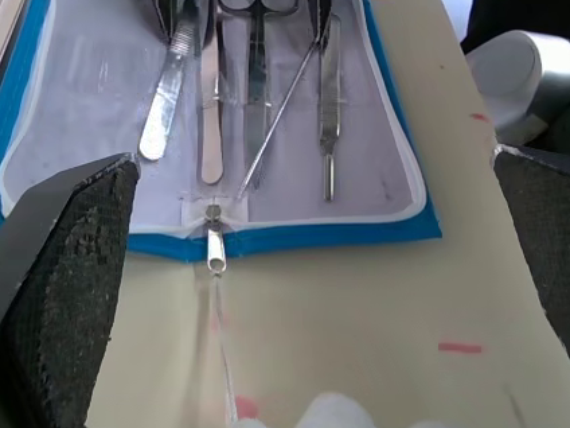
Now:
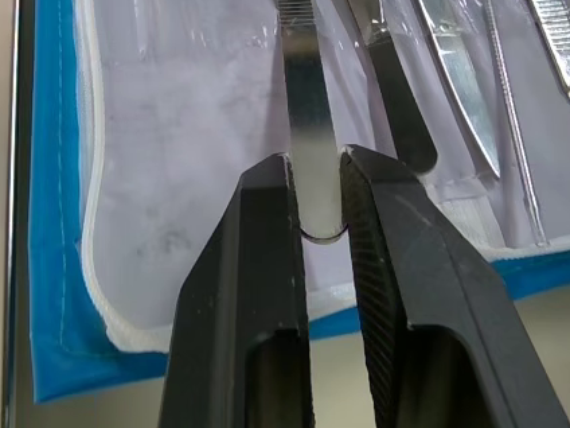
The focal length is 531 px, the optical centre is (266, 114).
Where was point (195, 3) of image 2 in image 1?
[112, 61]
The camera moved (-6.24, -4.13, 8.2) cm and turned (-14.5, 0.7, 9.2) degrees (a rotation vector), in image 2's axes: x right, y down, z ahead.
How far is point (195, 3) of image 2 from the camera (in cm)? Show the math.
Same point in image 1: (112, 61)
Lens distortion: small
Corrected for the turn = (112, 61) rotated by (14.5, -0.7, -9.2) degrees = (78, -53)
Disparity in x = 78 - 195 = -117 px
Pixels from centre = 78 - 266 = -188 px
Depth = (focal length × move right - pixels from centre × move ahead) / disparity = (531 × (-6.24) - (-188) × 8.2) / (-117) = (-3313.44 - (-1541.6)) / (-117) = -1771.84 / (-117) = 15.1 cm
